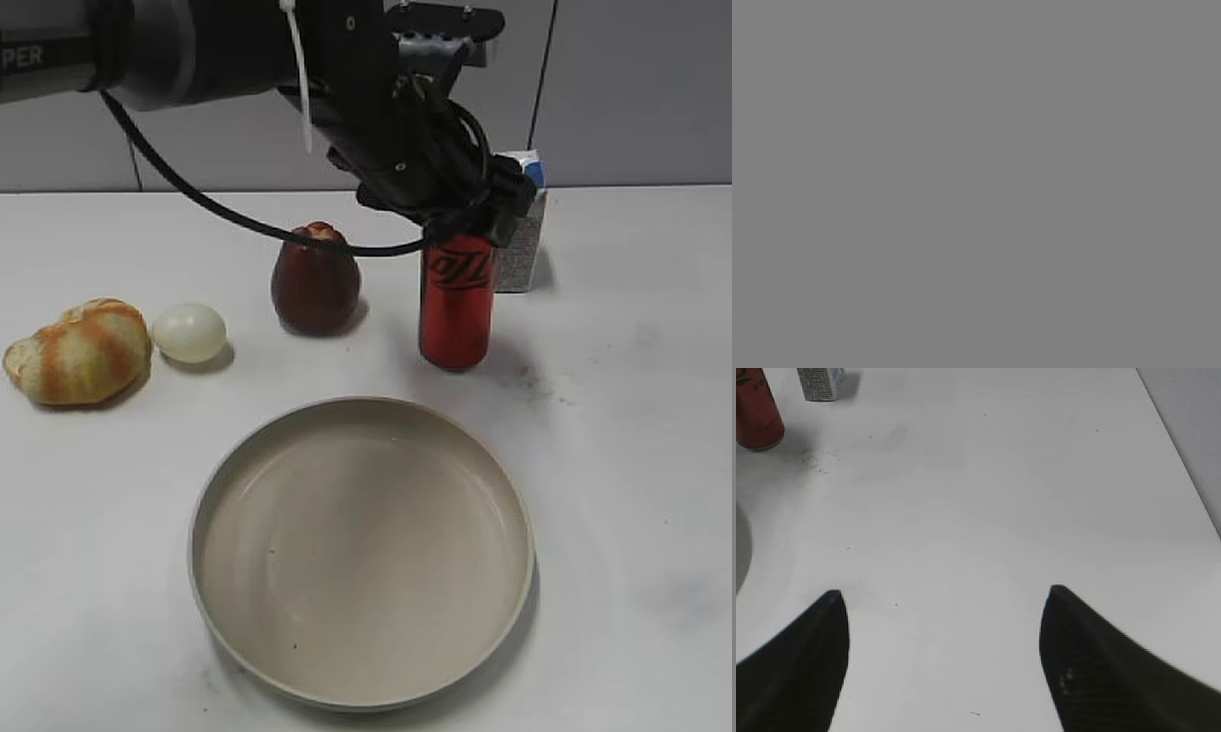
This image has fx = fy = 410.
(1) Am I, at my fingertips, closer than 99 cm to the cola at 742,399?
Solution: Yes.
